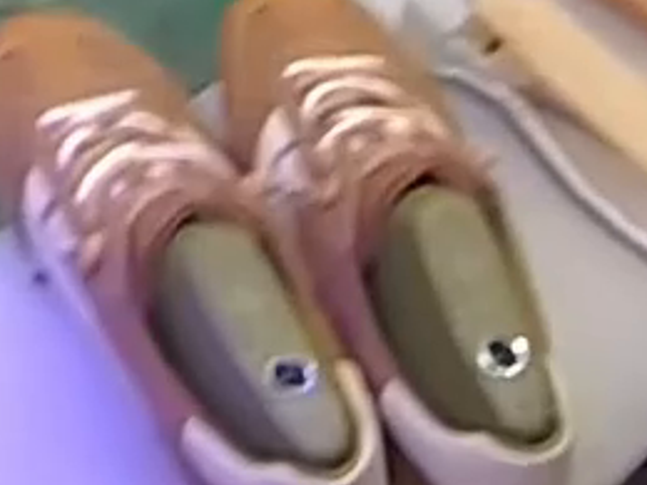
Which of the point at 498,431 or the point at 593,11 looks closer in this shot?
the point at 498,431

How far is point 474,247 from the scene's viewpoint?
50.6 cm

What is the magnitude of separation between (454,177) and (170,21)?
0.26m

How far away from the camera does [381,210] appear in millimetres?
524

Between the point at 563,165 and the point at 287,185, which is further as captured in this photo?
the point at 563,165

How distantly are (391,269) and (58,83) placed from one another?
0.17 meters

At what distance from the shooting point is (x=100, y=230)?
0.51m

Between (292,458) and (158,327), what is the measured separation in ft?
0.23

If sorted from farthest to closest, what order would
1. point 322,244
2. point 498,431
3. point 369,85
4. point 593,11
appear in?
point 593,11, point 369,85, point 322,244, point 498,431

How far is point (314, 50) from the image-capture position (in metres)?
0.61

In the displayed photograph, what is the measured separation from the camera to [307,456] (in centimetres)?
46.8

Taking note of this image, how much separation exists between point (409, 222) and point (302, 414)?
0.08 m

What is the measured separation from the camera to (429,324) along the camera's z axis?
0.50 metres

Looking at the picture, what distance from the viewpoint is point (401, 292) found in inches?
20.28

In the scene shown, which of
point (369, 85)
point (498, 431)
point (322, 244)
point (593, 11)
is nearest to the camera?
point (498, 431)

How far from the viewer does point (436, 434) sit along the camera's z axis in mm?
503

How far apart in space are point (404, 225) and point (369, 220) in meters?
0.02

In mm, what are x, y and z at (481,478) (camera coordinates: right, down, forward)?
(53, 79, 497)

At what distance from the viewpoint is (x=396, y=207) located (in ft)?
1.69

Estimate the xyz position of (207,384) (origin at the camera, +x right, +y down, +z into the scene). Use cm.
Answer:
(-3.9, 4.8, 49.4)

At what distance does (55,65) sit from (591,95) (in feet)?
0.77

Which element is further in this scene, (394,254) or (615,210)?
(615,210)

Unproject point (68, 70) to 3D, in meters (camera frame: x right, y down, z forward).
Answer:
(-0.104, -0.070, 0.600)
